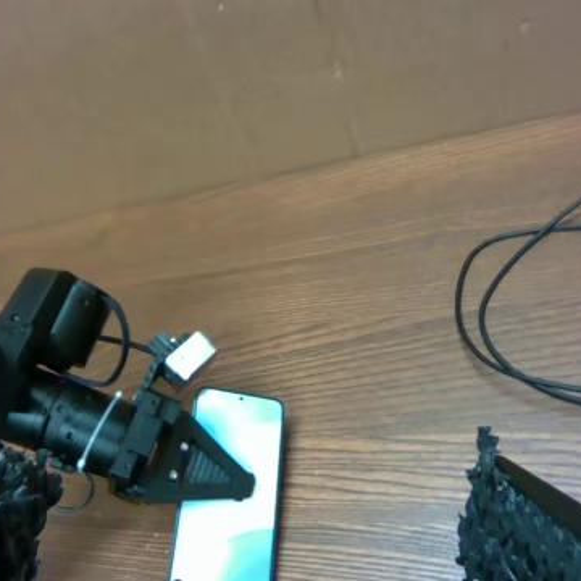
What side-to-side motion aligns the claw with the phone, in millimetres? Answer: 29 to the left
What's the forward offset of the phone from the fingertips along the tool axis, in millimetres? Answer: 207
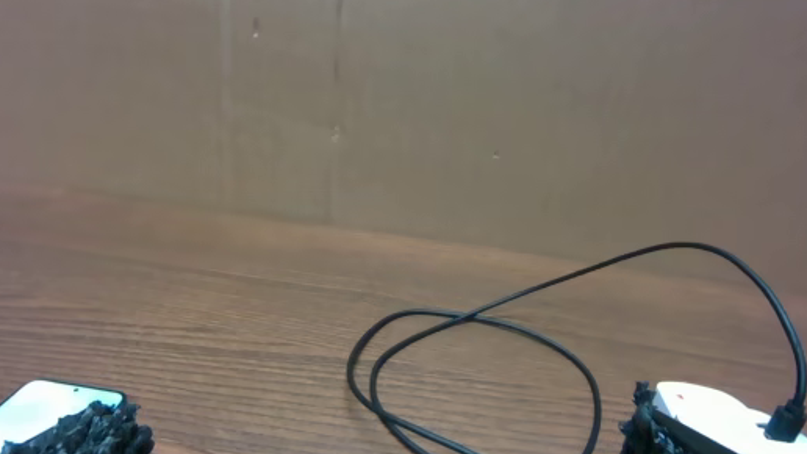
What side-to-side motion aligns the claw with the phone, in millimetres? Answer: 221 to the left
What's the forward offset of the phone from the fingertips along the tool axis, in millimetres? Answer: 186
